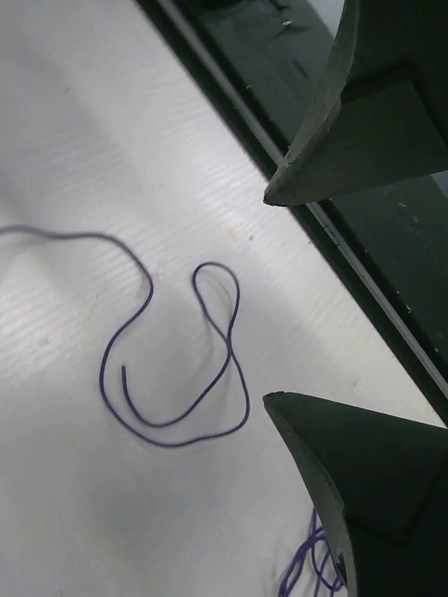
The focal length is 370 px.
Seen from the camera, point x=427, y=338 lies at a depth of 28.4 cm.
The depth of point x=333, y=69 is 7.9 cm.
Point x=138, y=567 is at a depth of 15.4 cm.
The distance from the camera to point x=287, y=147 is 26.7 cm.
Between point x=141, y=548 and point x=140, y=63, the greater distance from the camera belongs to point x=140, y=63.
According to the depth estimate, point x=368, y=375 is 24.8 cm from the camera.
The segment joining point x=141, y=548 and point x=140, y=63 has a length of 26.6 cm.
